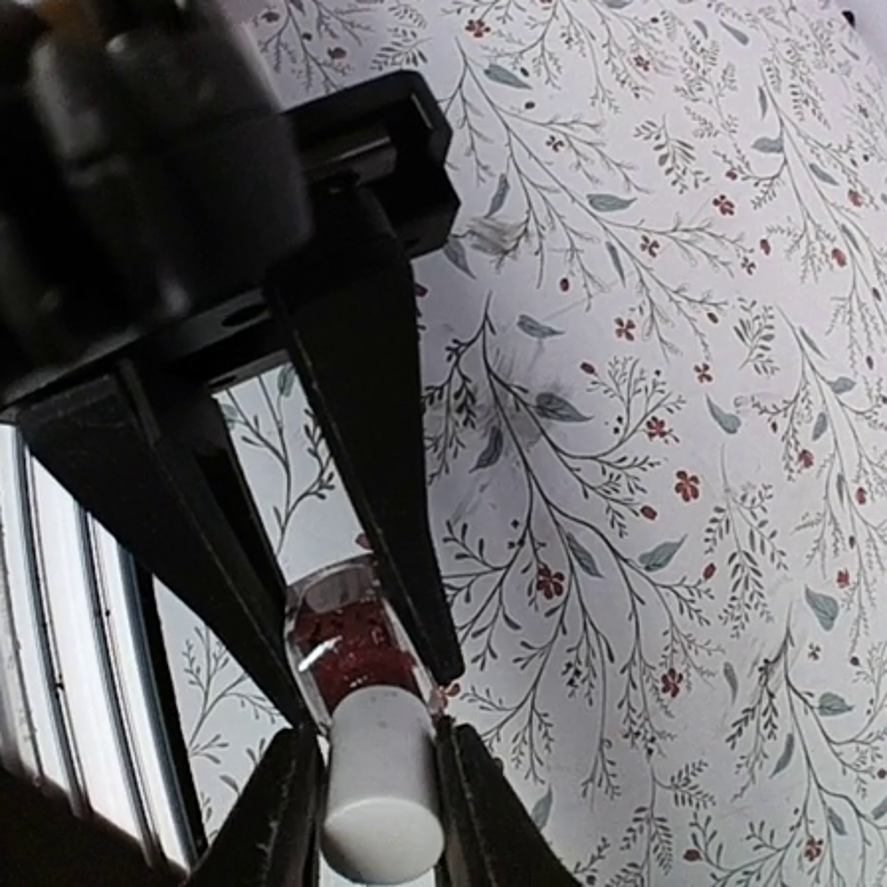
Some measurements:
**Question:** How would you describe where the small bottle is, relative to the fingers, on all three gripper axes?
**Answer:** It needs 1 mm left, 4 mm up and 11 mm forward.

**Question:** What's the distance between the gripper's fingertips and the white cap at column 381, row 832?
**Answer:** Estimated at 22 mm.

